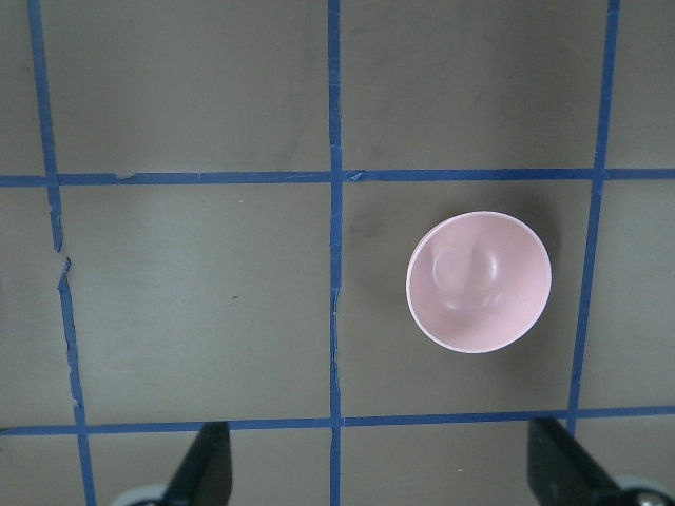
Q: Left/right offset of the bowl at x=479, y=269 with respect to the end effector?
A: Right: 0.113 m.
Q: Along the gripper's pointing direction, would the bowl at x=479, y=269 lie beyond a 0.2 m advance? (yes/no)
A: Yes.
